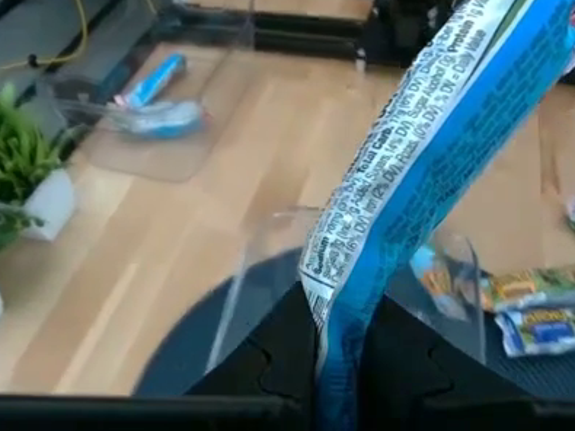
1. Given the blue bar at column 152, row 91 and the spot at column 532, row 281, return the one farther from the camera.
The blue bar at column 152, row 91
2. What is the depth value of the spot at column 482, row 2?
0.077 metres
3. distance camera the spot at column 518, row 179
0.503 metres
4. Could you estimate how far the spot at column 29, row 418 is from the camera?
0.034 metres
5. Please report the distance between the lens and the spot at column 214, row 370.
0.063 metres
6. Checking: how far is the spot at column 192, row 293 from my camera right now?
0.434 metres
